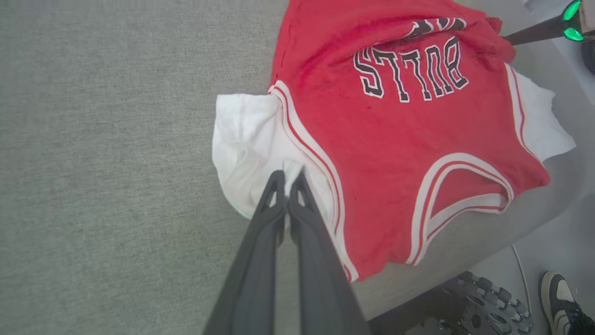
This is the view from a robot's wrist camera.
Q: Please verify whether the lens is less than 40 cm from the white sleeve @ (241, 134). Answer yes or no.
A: yes
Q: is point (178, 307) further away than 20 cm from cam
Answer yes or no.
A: no
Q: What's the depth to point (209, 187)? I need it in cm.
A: 16.3 cm
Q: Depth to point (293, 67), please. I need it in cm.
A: 19.5 cm
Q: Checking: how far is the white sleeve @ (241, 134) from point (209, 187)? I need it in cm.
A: 4.5 cm
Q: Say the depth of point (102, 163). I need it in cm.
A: 14.8 cm
